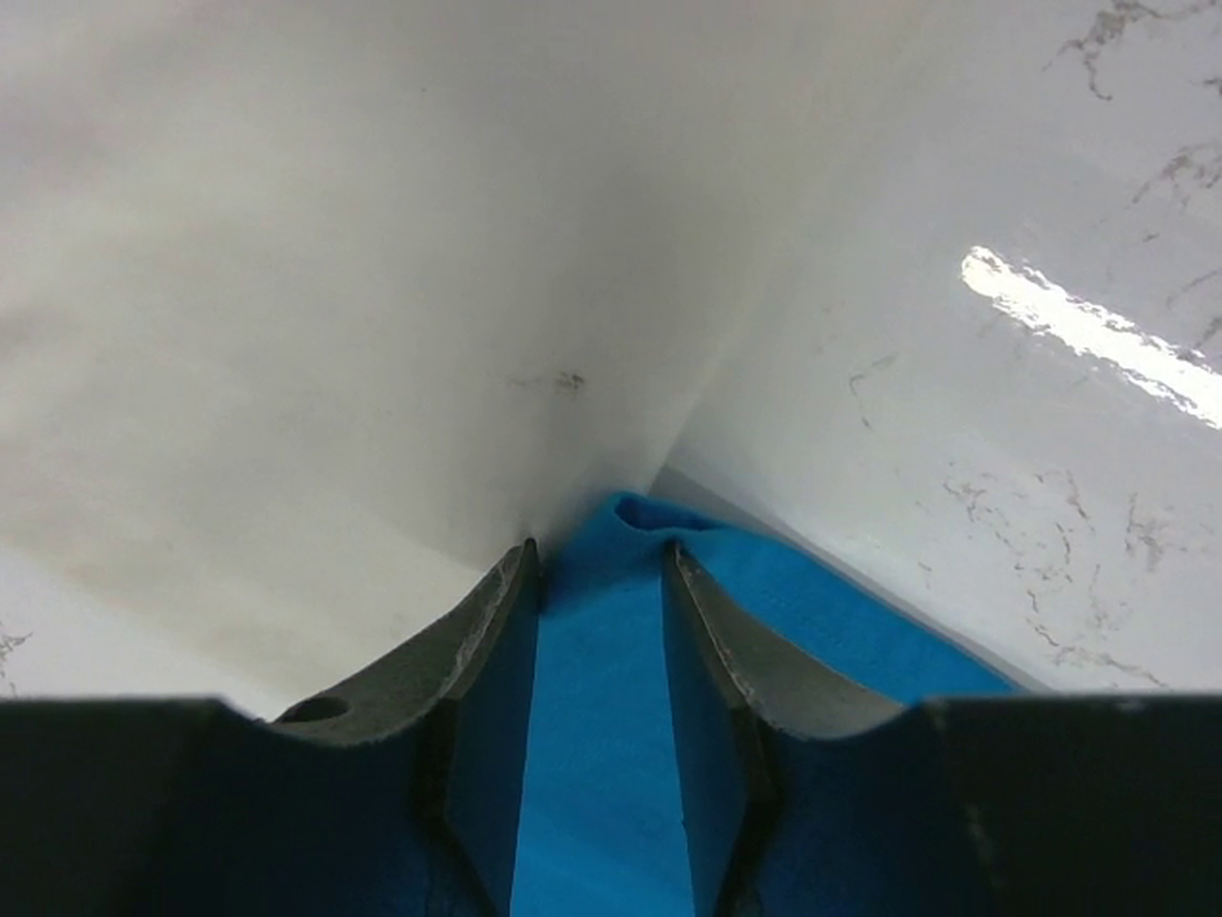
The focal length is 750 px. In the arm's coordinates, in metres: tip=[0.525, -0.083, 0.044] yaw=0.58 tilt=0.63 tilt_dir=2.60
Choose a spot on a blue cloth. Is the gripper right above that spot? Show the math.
Blue cloth: at (600, 839)
Where the gripper would land: (618, 536)
Gap right in the image ≈ -0.009 m
Gap up in the image ≈ -0.097 m
Image right, in the arm's axes = (cos(yaw), sin(yaw)) = (cos(0.58), sin(0.58)) = (0.836, 0.548)
Image up, in the arm's axes = (-sin(yaw), cos(yaw)) = (-0.548, 0.836)
Move = gap right * image right + gap up * image up = -0.009 * (0.836, 0.548) + (-0.097) * (-0.548, 0.836) = (0.046, -0.086) m
New position = tip + move = (0.525, -0.083) + (0.046, -0.086) = (0.571, -0.169) m
Length of the move = sqrt(0.046^2 + (-0.086)^2) = 0.098 m
Lined up (within 0.02 m)? 0.098 >= 0.02, so no
